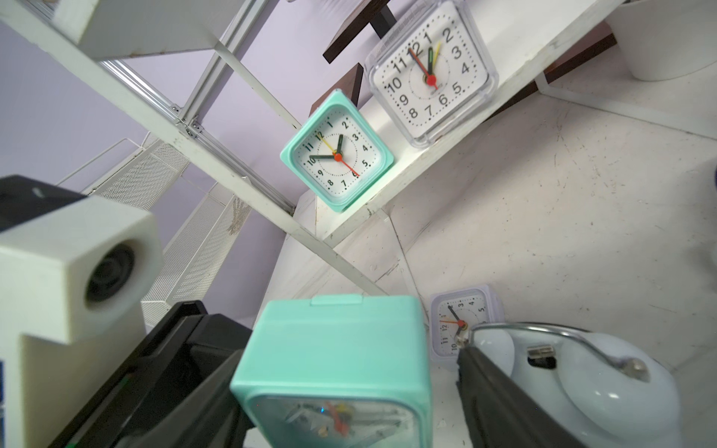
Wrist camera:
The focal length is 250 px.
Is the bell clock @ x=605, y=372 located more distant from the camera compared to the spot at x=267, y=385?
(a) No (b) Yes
b
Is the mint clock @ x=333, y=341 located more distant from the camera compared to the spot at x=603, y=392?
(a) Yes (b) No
b
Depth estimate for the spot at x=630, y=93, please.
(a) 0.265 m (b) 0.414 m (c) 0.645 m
a
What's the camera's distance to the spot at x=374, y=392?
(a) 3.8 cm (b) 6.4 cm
b
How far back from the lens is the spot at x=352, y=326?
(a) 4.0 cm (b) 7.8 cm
b
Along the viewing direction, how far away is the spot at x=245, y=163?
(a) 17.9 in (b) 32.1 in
b
